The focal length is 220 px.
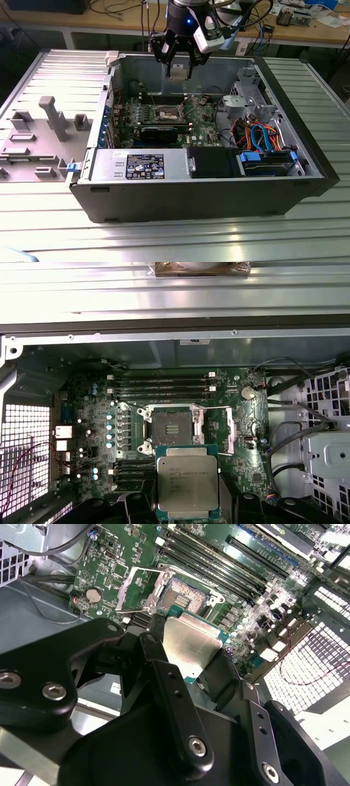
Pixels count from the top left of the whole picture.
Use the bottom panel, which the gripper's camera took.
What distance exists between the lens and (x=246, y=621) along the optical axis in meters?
0.313

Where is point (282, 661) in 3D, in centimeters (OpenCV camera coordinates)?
(15.6, 1.1, 31.1)

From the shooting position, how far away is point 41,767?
0.057m

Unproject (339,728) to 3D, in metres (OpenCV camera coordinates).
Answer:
(0.389, 0.175, 0.502)

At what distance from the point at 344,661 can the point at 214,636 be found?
0.172 m

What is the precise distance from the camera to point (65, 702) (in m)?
0.061

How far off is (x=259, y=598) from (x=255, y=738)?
0.242 m

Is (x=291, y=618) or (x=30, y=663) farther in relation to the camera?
(x=291, y=618)

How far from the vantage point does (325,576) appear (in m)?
0.212

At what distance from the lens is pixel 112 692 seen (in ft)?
0.810

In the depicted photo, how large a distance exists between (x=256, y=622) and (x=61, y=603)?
0.949ft

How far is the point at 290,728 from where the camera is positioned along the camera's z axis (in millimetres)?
100

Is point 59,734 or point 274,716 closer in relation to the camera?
point 59,734

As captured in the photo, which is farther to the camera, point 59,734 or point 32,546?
point 32,546

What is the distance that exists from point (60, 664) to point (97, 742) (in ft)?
0.095

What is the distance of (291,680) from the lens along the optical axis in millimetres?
283

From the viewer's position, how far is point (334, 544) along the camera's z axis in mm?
259
